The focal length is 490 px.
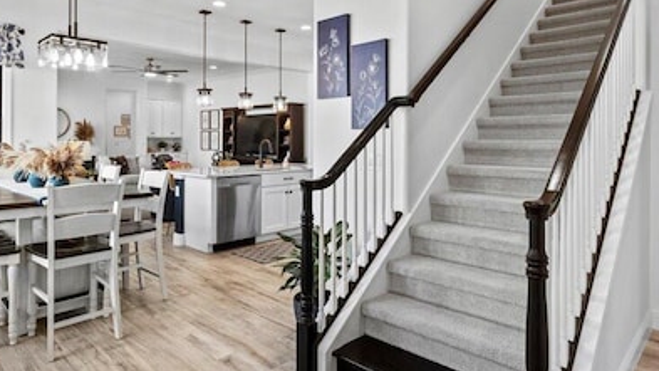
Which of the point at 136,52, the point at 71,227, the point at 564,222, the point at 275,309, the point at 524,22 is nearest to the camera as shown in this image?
the point at 564,222

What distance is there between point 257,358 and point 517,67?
3.12m

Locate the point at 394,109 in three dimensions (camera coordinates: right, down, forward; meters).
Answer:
(0.39, -0.46, 2.91)

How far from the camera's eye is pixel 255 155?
956 cm

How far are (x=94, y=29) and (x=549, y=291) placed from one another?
5.65 m

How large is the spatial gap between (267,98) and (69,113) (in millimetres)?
3802

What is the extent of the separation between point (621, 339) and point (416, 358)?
42.3 inches

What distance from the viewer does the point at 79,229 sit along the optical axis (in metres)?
3.12

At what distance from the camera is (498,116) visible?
389 cm

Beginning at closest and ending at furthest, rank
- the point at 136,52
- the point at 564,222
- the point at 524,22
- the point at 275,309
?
the point at 564,222
the point at 275,309
the point at 524,22
the point at 136,52

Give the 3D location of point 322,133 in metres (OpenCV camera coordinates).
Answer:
(-0.05, -0.38, 3.51)

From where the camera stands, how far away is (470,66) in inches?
144

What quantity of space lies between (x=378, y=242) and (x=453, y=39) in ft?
5.00

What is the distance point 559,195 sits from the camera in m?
1.86

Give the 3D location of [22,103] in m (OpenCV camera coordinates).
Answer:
(-3.30, -0.89, 5.20)

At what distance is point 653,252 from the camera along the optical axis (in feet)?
11.1

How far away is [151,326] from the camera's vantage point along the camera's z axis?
11.4 ft

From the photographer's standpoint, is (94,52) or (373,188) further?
(94,52)

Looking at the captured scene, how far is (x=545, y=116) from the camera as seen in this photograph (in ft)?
11.7

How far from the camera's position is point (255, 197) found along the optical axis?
5.84m

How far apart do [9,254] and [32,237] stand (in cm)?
29

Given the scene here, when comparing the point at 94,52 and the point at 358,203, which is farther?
the point at 94,52

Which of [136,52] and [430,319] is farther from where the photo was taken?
[136,52]
